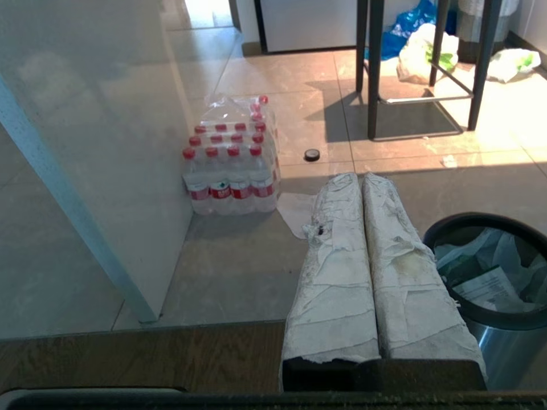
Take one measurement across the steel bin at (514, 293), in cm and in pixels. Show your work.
Physical span ≈ 21.3 cm
Edges: (478, 212), (539, 349)
Apparent span = √((539 - 478)² + (349 - 212)²) = 150 px
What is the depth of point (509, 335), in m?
0.459
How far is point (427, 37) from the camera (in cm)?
190.5
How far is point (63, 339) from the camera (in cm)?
83.6
